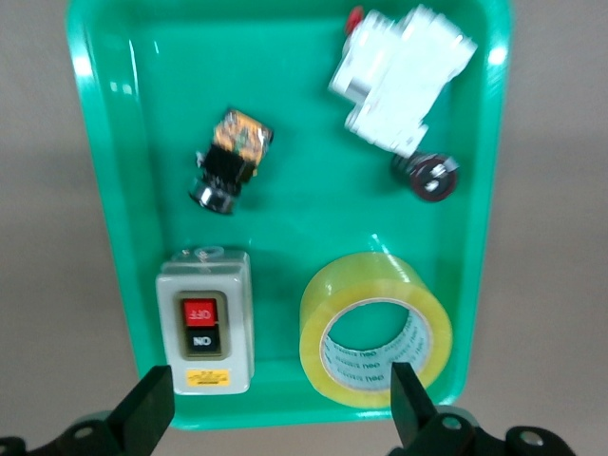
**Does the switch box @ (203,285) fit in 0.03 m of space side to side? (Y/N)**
N.

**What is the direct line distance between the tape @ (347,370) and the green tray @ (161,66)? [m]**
I get 0.255 m.

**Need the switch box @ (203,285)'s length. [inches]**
Approximately 4.0 in.

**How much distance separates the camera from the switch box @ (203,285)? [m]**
Close to 0.233 m.

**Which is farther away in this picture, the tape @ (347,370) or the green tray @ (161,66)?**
Probably the tape.

